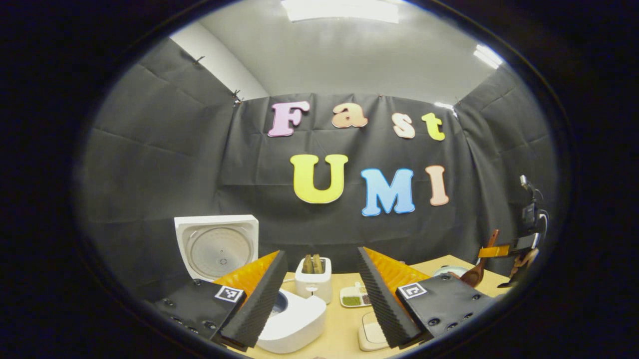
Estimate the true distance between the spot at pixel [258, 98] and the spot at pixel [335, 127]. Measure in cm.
82.2 cm

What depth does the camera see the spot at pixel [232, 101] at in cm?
112.3 cm

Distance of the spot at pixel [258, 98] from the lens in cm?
120.4 cm

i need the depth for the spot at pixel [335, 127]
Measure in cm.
104.6 cm

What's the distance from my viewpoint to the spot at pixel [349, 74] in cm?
204.3 cm

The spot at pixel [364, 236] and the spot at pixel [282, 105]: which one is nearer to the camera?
The spot at pixel [364, 236]

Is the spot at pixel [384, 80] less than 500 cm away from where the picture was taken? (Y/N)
Y

